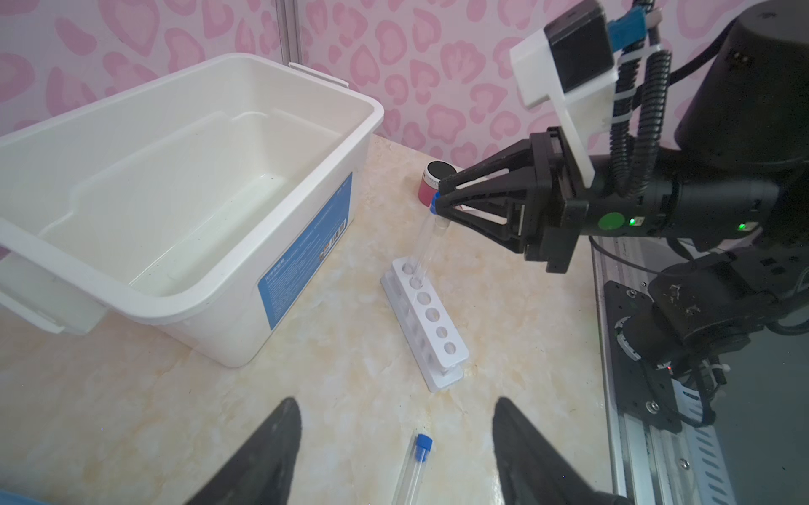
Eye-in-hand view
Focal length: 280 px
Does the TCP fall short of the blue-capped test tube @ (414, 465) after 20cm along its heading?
nope
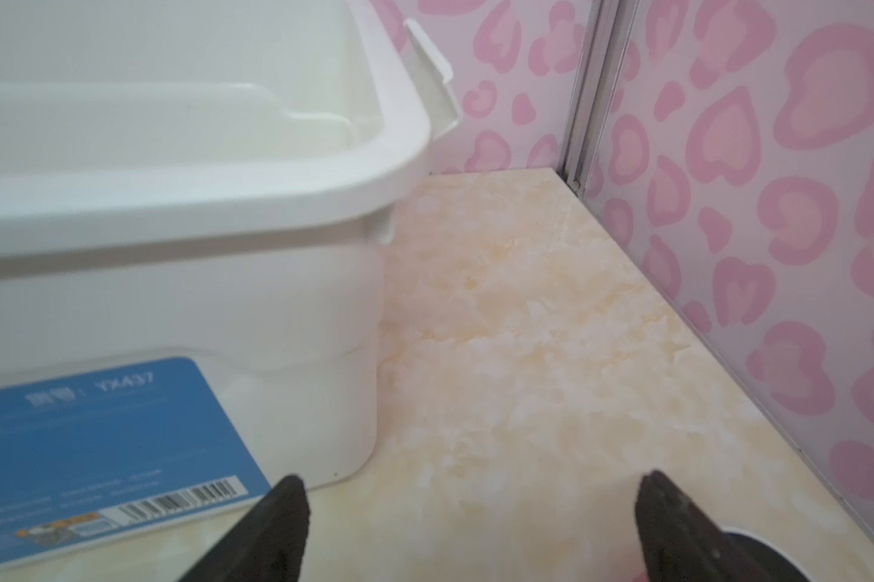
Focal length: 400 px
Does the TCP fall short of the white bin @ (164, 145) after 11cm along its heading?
yep
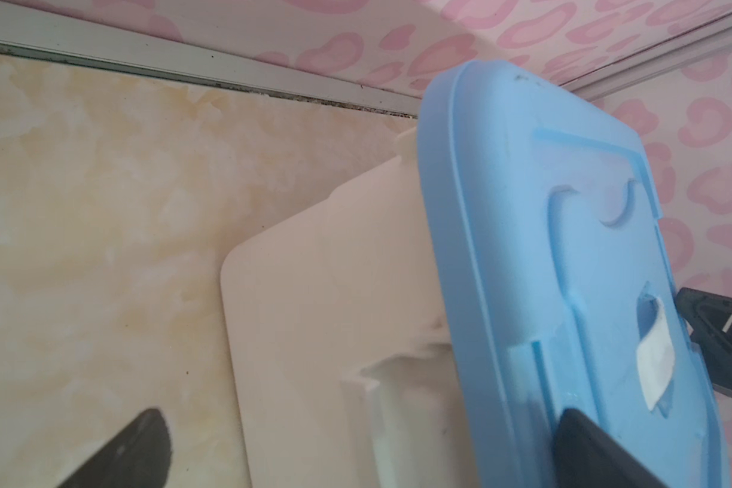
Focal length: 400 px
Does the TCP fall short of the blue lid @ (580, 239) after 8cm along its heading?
nope
